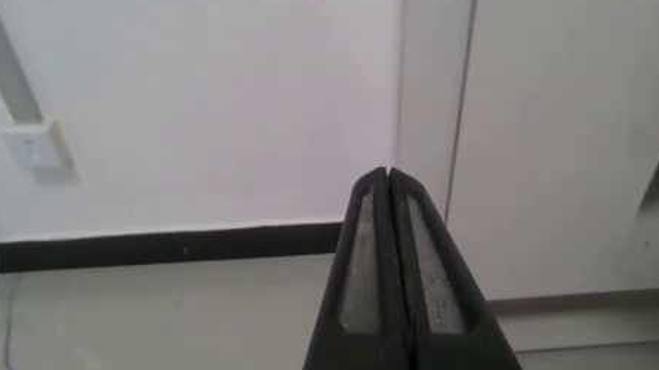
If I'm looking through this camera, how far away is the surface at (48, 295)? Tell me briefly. The depth of the surface at (48, 295) is 0.806 metres.
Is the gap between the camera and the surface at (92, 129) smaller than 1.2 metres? Yep.
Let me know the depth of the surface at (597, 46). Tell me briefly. Looking through the camera, the surface at (597, 46) is about 0.441 metres away.
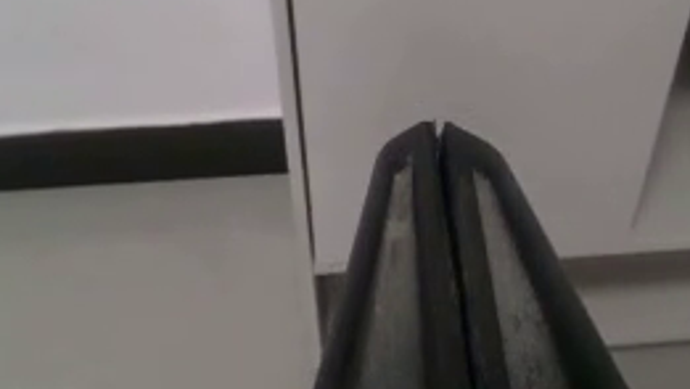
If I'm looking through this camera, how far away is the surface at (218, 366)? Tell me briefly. The depth of the surface at (218, 366) is 0.725 metres.
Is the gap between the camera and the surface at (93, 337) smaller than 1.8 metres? Yep.
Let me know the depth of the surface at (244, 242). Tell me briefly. Looking through the camera, the surface at (244, 242) is about 0.805 metres away.
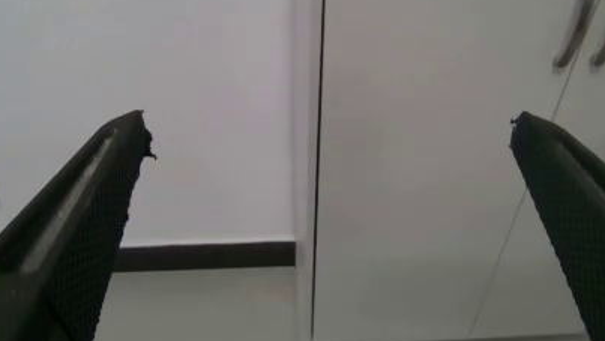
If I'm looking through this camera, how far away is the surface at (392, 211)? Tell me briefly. The depth of the surface at (392, 211) is 0.554 metres.
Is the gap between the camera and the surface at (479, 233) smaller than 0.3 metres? Nope.
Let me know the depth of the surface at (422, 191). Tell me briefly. Looking through the camera, the surface at (422, 191) is about 0.539 metres away.
